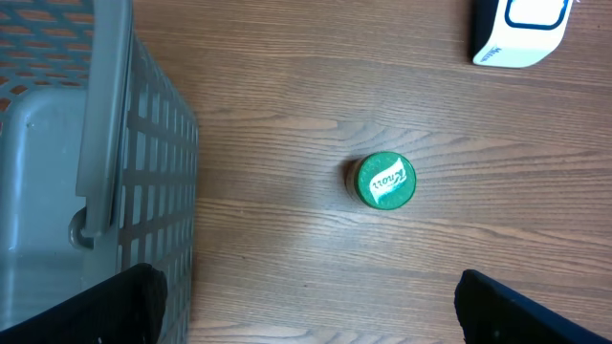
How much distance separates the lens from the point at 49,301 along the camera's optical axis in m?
0.385

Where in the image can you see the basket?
(57, 143)

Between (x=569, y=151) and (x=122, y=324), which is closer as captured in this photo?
(x=122, y=324)

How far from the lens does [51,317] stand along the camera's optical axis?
0.061 metres

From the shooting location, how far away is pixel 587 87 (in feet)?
1.449

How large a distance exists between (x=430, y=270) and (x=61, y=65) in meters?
0.509

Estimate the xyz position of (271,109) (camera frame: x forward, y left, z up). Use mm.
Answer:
(424, 50, 86)

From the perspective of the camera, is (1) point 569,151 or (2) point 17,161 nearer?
(2) point 17,161

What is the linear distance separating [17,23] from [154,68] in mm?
128

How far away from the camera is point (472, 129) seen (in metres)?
0.433

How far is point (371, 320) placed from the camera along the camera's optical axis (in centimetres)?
41.8

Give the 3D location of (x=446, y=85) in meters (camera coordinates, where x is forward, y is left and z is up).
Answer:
(0.434, -0.195, 0.122)

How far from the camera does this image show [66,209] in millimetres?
395

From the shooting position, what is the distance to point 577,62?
44.3 centimetres

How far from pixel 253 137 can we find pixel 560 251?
1.499 ft

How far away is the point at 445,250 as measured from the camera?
425 mm

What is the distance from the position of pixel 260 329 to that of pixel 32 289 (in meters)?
0.291

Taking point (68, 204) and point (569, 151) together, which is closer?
point (68, 204)
